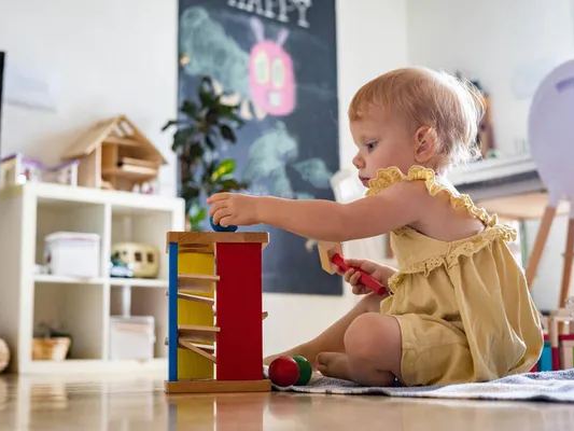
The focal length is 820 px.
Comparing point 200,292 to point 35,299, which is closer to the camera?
point 200,292

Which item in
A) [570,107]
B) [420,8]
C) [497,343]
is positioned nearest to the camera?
[497,343]

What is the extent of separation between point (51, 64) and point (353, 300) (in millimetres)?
1690

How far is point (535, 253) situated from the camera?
89.8 inches

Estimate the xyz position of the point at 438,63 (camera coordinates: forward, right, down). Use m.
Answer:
(4.28, 0.79, -0.80)

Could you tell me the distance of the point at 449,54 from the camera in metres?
4.24

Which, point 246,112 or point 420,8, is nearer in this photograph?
point 246,112

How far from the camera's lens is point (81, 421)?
760mm

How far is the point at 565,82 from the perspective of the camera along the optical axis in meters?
2.32

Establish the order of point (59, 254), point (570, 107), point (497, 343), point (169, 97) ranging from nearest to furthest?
1. point (497, 343)
2. point (570, 107)
3. point (59, 254)
4. point (169, 97)

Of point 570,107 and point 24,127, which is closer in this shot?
point 570,107

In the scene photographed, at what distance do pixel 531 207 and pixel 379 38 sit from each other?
1584 mm

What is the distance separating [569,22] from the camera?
146 inches

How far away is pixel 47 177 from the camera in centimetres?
309

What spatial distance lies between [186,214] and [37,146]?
0.63 m

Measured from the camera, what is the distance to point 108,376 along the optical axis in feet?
7.53

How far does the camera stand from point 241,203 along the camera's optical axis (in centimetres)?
117

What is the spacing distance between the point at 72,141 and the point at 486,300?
7.66 feet

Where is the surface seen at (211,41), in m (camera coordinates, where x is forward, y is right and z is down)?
(3.67, -0.34, -0.78)

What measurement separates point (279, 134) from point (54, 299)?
1.35m

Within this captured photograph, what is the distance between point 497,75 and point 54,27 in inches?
81.5

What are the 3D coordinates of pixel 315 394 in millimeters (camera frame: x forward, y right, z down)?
(1104, 38, 242)

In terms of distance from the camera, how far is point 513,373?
1.32 m
